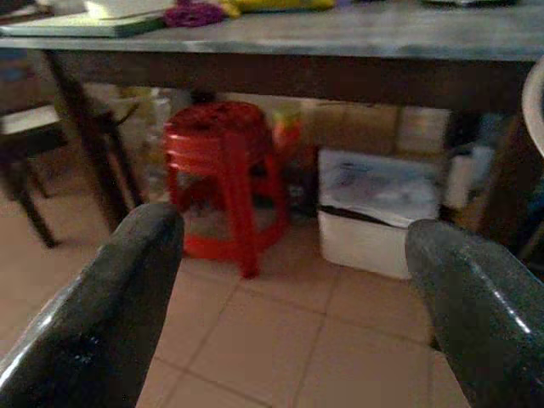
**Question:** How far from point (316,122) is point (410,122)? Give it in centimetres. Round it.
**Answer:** 28 centimetres.

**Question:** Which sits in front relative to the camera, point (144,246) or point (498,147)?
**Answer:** Point (144,246).

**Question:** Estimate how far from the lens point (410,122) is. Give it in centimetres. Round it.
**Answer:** 105 centimetres.

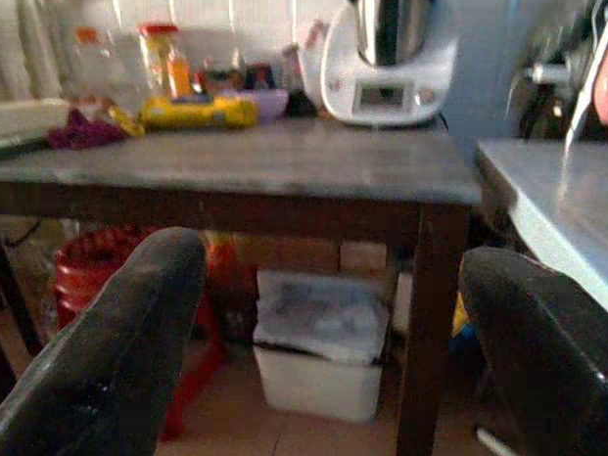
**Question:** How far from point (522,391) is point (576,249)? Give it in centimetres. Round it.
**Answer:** 31 centimetres.

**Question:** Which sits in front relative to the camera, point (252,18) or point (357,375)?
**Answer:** Point (357,375).

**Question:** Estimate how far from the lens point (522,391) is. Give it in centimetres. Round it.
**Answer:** 8 centimetres.

